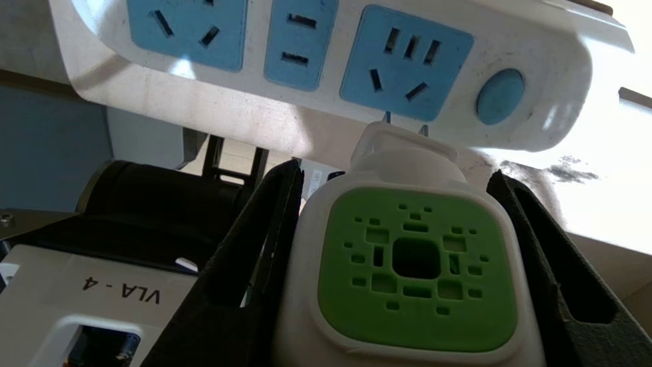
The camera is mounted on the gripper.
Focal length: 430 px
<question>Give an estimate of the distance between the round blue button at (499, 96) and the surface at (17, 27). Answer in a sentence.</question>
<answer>I'd say 54.0 inches.</answer>
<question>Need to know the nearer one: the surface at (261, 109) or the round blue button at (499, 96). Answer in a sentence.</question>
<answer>That's the round blue button at (499, 96).</answer>
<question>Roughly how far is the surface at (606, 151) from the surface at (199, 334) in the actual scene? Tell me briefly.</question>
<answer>Somewhere around 7.5 inches.</answer>
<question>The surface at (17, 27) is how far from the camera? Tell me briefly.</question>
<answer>Close to 46.0 inches.</answer>
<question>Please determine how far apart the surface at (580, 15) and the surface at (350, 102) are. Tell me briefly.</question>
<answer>Around 3.3 inches, point to point.</answer>
